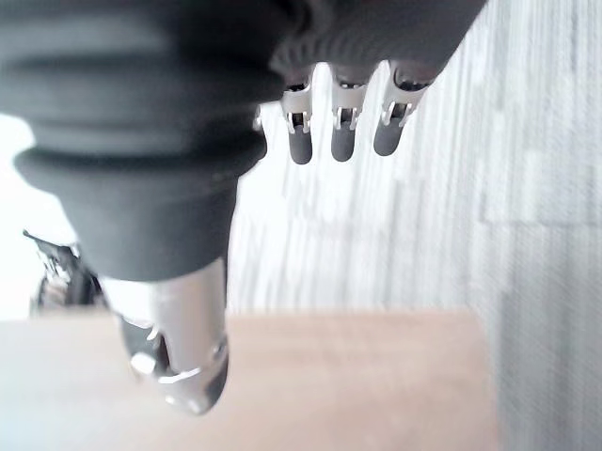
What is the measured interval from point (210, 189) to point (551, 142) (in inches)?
33.36

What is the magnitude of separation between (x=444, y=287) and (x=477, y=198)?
0.224 metres

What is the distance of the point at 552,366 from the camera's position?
1.831 ft

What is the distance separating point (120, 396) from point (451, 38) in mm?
239

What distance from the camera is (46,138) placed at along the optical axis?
0.051 m

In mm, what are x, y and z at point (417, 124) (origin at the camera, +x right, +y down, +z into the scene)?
(378, -335, 866)

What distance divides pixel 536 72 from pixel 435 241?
0.451 m

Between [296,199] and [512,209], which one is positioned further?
[296,199]

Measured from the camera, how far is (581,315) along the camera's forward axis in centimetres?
54.8

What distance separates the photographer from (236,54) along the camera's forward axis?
0.050 m

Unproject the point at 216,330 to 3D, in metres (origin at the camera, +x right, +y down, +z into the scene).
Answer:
(-0.019, 0.025, 0.081)

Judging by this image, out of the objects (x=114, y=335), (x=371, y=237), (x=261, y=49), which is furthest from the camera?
(x=371, y=237)

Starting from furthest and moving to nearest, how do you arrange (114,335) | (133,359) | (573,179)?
(573,179) → (114,335) → (133,359)

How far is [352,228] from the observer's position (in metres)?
0.929

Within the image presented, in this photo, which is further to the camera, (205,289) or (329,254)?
(329,254)

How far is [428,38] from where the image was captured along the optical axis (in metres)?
0.074

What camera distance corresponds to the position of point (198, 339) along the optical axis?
7.8 centimetres

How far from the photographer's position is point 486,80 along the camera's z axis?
0.756m

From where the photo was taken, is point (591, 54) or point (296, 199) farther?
point (296, 199)

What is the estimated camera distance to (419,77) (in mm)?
112

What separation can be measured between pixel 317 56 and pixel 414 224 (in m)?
0.798

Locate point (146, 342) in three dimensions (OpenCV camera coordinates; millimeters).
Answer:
(-35, 26, 74)

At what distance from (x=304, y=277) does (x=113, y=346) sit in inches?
32.58
